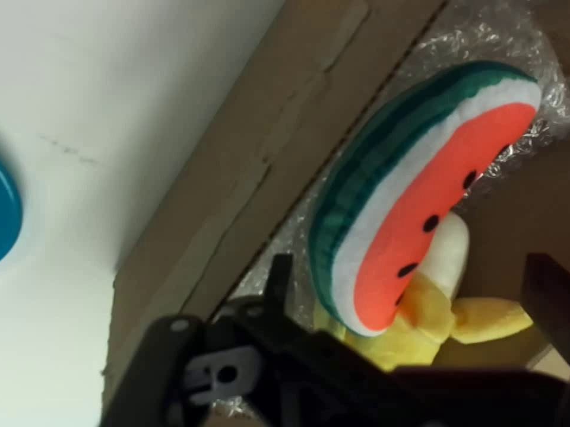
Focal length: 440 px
Seen from the camera, the spot at (407, 393) lies at a depth of 7.6 centimetres.
Along the camera's viewing axis, the plush banana at (404, 334) is 20.5 centimetres out.
Of the spot at (19, 118) and the plush watermelon slice at (398, 219), the more remote from the camera is the spot at (19, 118).
